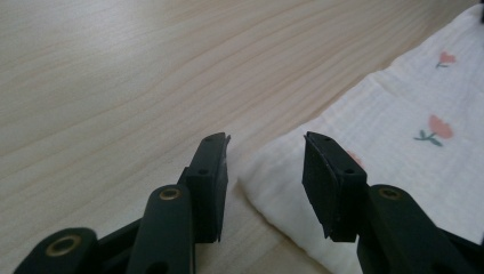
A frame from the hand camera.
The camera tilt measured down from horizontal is 58°.
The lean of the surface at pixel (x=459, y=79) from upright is 90°.
